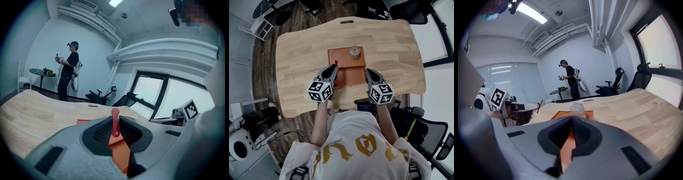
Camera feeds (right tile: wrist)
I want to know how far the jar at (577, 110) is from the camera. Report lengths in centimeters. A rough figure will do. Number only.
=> 23
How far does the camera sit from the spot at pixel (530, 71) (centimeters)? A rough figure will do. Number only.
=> 197
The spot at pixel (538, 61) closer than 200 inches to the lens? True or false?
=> true
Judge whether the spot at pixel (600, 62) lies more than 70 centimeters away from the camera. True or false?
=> true
